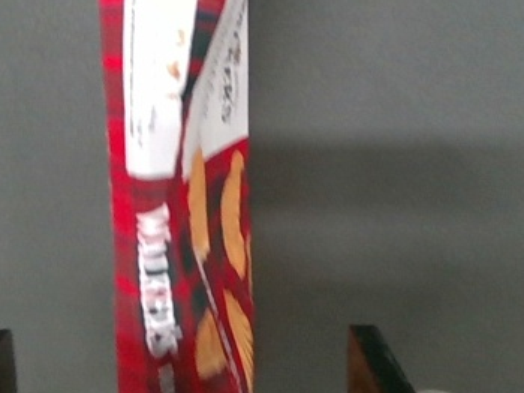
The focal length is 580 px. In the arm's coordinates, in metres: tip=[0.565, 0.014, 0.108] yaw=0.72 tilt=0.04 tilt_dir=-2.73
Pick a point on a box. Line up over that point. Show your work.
Box: at (180, 228)
Going straight down, the gripper lands at: (176, 332)
Error right in the picture: about 0.001 m
Error up in the picture: about 0.028 m
Picture right, in the arm's axes = (cos(yaw), sin(yaw)) = (cos(0.72), sin(0.72)) = (0.752, 0.659)
Picture up, in the arm's axes = (-sin(yaw), cos(yaw)) = (-0.659, 0.752)
Move = error right * picture right + error up * picture up = 0.001 * (0.752, 0.659) + 0.028 * (-0.659, 0.752) = (-0.018, 0.022) m
Target = tip + move = (0.565, 0.014) + (-0.018, 0.022) = (0.547, 0.036) m
Distance to move = sqrt((-0.018)^2 + 0.022^2) = 0.028 m
Lined up already (within 0.02 m)? 0.028 >= 0.02, so no
